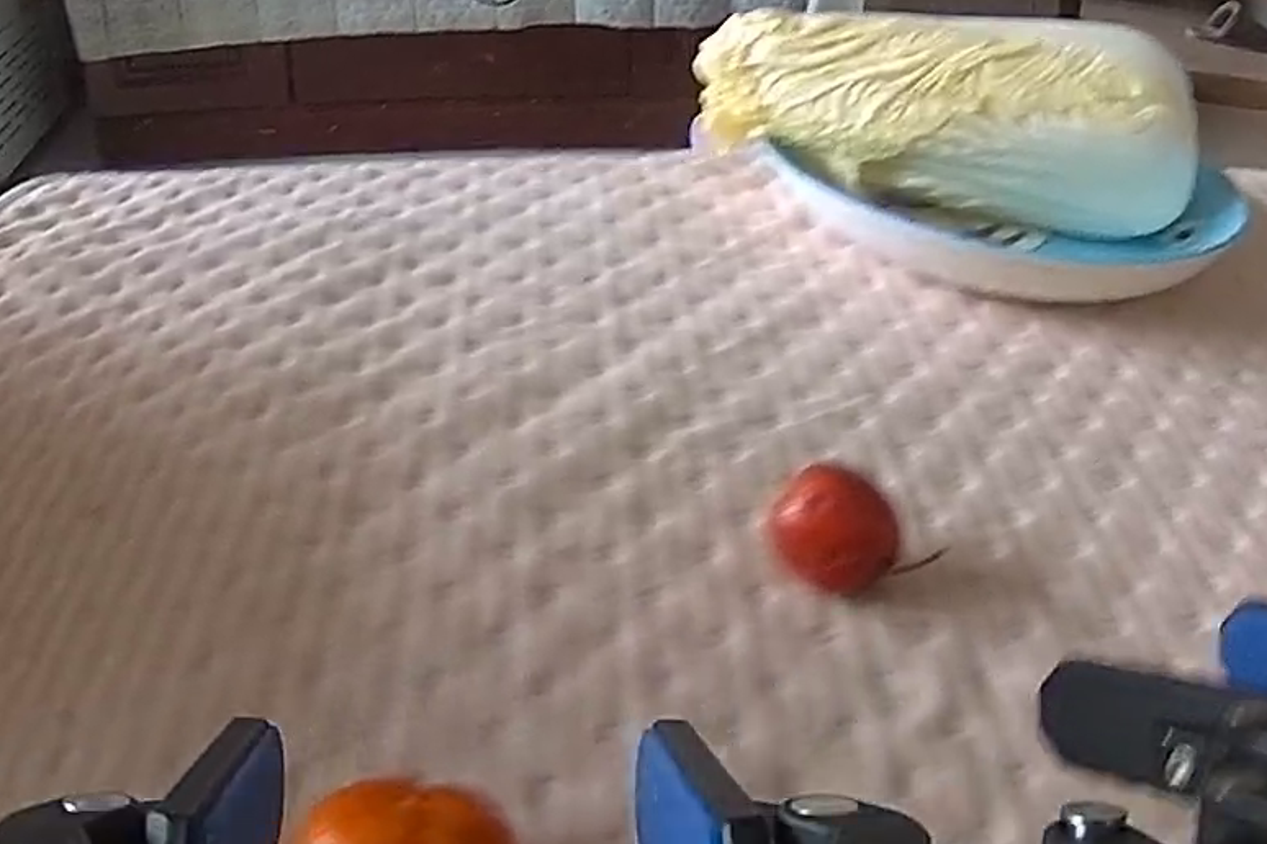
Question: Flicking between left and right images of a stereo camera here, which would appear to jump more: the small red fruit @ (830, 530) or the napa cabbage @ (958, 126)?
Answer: the small red fruit

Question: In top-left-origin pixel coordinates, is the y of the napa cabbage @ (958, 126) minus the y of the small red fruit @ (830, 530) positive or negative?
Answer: negative

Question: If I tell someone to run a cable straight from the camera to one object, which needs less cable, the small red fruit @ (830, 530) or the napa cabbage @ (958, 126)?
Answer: the small red fruit

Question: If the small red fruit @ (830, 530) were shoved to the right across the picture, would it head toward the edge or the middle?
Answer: the edge

